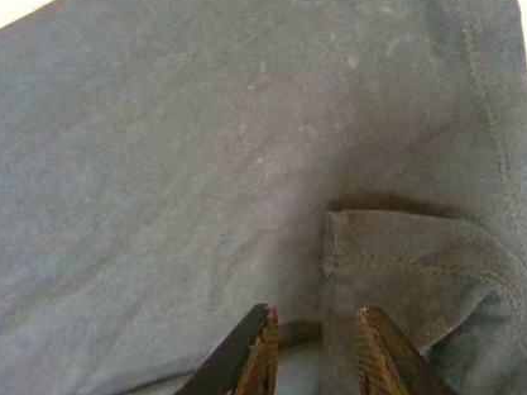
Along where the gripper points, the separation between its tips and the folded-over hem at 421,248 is 2.4 in.
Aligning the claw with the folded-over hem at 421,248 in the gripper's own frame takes 1.6 in to the right and 0.8 in down.
